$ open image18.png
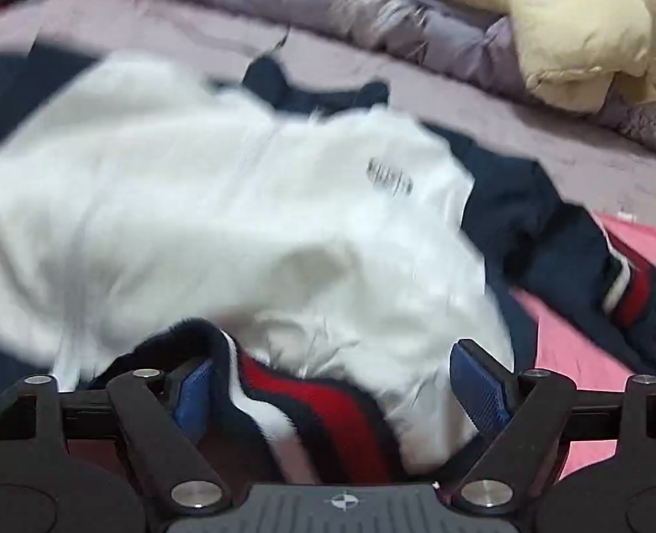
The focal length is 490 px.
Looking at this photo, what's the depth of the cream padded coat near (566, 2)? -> Approx. 69.9 centimetres.
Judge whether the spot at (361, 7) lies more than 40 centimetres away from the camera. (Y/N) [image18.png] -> Y.
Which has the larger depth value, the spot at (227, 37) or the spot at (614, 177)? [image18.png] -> The spot at (227, 37).
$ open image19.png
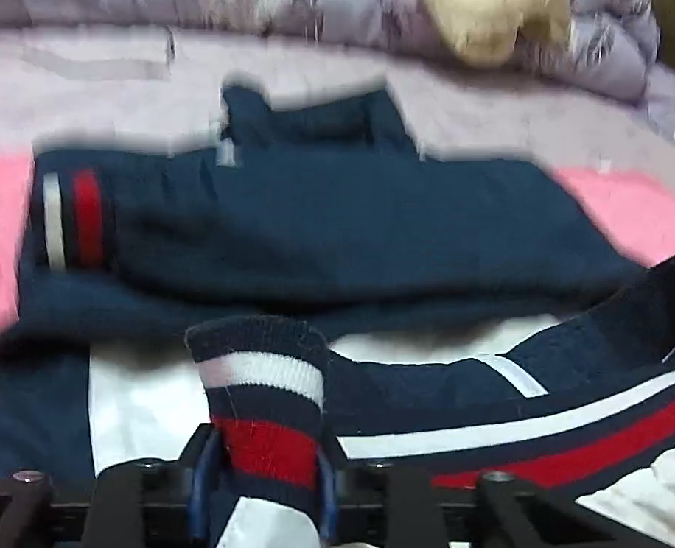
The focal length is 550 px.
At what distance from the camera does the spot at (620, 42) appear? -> Approx. 100.1 centimetres.
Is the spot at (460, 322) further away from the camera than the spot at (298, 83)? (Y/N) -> N.
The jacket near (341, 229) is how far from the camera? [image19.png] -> Approx. 30.7 centimetres.
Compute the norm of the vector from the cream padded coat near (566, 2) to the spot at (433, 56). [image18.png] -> Approx. 27.7 centimetres.
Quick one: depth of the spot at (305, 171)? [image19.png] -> Approx. 36.1 centimetres.
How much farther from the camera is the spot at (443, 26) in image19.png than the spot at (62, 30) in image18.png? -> 12.6 centimetres.
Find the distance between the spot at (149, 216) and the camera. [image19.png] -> Approx. 26.2 centimetres.
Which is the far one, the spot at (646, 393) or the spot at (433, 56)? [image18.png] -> The spot at (433, 56).
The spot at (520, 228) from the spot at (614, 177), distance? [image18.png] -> Approx. 42.3 centimetres.
